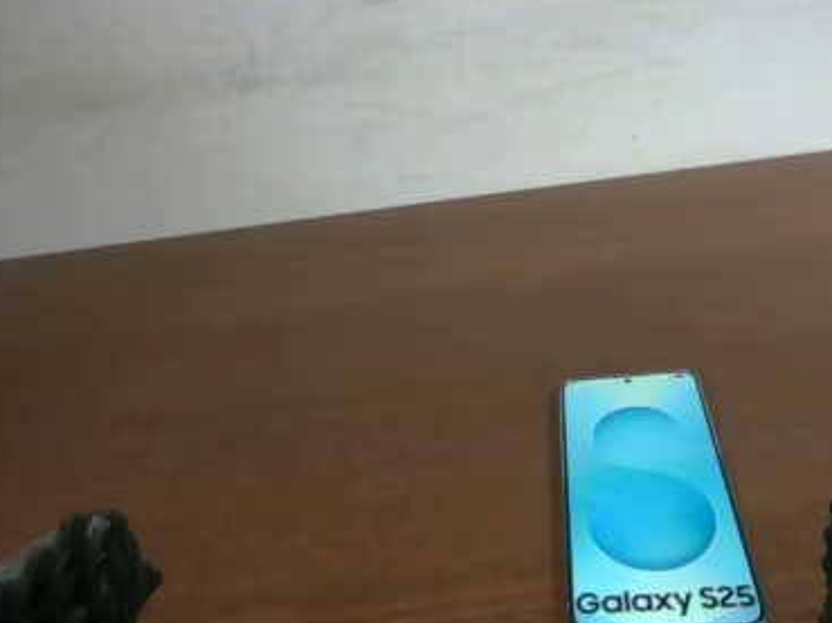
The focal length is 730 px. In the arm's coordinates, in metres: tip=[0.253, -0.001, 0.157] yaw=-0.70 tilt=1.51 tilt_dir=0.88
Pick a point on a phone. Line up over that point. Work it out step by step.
Phone: pixel (659, 567)
Where the gripper would land: below the picture
Error right in the picture ≈ 0.047 m
Error up in the picture ≈ 0.124 m
Picture right, in the arm's axes = (cos(yaw), sin(yaw)) = (cos(-0.70), sin(-0.70)) = (0.765, -0.644)
Picture up, in the arm's axes = (-sin(yaw), cos(yaw)) = (0.644, 0.765)
Move = error right * picture right + error up * picture up = 0.047 * (0.765, -0.644) + 0.124 * (0.644, 0.765) = (0.116, 0.065) m
Target = tip + move = (0.253, -0.001) + (0.116, 0.065) = (0.369, 0.064) m
Distance to move = sqrt(0.116^2 + 0.065^2) = 0.133 m
Lined up before the move (within 0.02 m)? 0.133 >= 0.02, so no
